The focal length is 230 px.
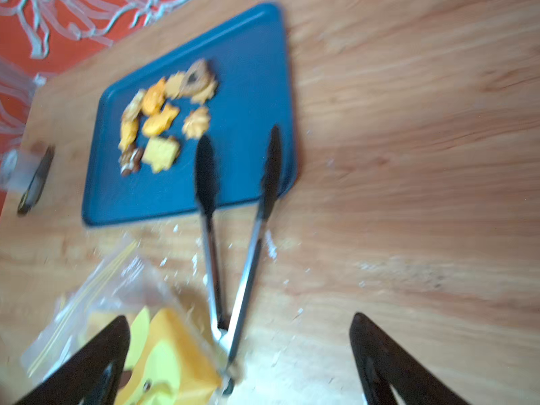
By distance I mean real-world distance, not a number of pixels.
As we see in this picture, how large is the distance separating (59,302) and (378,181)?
0.515 m

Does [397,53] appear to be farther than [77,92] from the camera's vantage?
No

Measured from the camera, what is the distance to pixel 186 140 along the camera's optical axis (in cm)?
32.3

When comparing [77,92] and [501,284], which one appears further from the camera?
[77,92]

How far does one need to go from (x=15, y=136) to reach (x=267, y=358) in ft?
2.819

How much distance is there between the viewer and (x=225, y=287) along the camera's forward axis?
10.28 inches

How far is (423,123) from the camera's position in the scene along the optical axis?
0.232 metres

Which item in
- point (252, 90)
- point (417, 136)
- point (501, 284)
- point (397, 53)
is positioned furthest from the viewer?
point (252, 90)

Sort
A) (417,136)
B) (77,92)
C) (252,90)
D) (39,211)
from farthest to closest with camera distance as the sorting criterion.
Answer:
(77,92)
(39,211)
(252,90)
(417,136)

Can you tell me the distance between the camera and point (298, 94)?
28.2cm

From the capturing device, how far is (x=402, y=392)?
7.4 centimetres

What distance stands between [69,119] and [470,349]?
28.96 inches

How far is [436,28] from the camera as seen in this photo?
0.808 feet

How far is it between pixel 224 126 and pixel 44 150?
20.68 inches

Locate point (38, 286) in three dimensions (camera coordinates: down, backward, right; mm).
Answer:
(150, -380, -441)

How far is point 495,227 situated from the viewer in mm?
200

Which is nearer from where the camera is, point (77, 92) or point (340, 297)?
point (340, 297)

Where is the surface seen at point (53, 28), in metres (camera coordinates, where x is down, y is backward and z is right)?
(-0.387, -0.468, -0.517)

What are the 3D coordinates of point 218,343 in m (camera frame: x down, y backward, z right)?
(0.144, -0.248, -0.058)

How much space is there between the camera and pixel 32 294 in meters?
0.383

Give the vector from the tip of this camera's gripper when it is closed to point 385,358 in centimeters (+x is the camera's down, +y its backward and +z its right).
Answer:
(-0.1, 1.4, 4.9)

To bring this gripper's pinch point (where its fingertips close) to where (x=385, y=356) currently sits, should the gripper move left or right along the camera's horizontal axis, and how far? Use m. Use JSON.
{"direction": "right", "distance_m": 0.049}

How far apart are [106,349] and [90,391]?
0.012 m

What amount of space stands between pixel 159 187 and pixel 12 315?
42.1cm

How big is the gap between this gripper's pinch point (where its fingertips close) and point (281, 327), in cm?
15.5

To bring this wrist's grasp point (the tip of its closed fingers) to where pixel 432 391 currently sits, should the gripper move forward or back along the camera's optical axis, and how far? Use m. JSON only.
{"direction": "back", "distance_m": 0.029}

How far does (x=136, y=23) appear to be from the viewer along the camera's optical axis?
0.456 metres
